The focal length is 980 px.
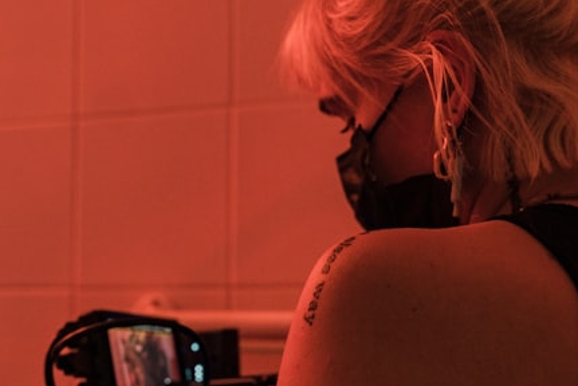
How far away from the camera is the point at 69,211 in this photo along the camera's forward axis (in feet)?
5.53

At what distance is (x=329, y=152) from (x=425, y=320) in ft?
3.01

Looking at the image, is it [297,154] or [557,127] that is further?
[297,154]

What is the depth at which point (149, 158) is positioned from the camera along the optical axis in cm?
165

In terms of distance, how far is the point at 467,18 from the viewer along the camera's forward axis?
2.63 ft

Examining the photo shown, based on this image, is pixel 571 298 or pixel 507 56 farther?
pixel 507 56

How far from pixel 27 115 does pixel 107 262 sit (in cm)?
31

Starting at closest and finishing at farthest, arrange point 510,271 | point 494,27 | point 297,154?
point 510,271 < point 494,27 < point 297,154

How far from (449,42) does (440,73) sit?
0.03 meters

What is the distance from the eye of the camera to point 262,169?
1.57 metres

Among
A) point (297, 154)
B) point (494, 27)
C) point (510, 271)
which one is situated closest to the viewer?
point (510, 271)

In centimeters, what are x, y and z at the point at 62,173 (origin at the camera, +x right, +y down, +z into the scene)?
(-40, -3, 170)

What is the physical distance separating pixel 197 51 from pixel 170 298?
0.41 meters

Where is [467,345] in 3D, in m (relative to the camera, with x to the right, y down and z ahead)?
(0.12, 0.10, 0.64)

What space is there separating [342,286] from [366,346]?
4 cm

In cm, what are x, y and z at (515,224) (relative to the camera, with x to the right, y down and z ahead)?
(16, 2, 70)

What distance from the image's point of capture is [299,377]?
653 millimetres

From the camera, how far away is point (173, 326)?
1.03m

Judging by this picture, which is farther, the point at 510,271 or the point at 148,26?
the point at 148,26

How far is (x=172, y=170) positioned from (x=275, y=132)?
0.19m

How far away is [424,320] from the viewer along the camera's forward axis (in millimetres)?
637

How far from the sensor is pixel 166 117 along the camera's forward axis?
1646 mm

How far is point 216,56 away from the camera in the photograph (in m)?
1.63
